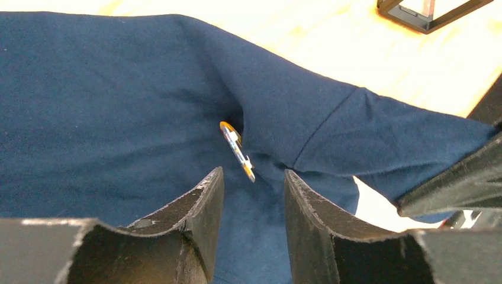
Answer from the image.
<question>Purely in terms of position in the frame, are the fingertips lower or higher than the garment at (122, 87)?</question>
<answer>lower</answer>
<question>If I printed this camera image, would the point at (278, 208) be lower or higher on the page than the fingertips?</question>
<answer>lower</answer>
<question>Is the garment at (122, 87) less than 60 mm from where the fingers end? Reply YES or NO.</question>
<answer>NO</answer>
